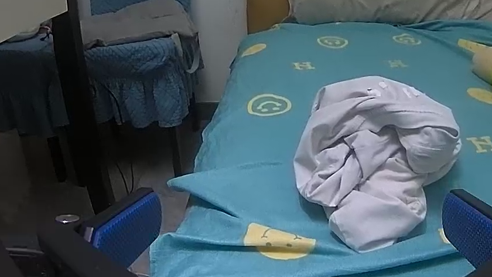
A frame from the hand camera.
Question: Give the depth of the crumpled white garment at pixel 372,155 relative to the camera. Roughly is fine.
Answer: 44 centimetres

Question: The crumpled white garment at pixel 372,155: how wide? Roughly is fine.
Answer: 15 centimetres

